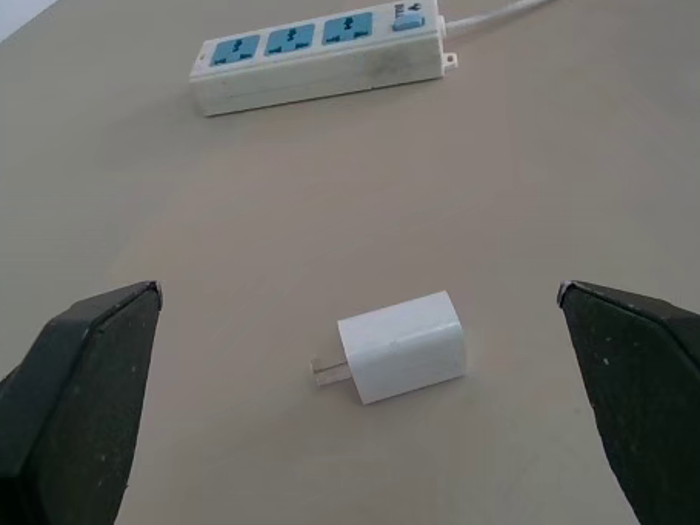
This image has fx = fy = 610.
- Find the distance between pixel (448,88) and the camera. Answer in cm. Digits only.
= 39.0
- I'd like to know the distance between pixel (448,339) and pixel (448,88). Answer in cm. Digits only.
= 20.9
- which is nearer, pixel (60,165) or pixel (496,97)
= pixel (496,97)
- nearer the camera? pixel (559,6) or pixel (670,444)
= pixel (670,444)
- Find the depth of pixel (480,521). Answer in cm. Digits only.
= 21.0
- Please tell me the depth of pixel (448,339) as seen from the camera. Answer in cm. Digits only.
= 23.7
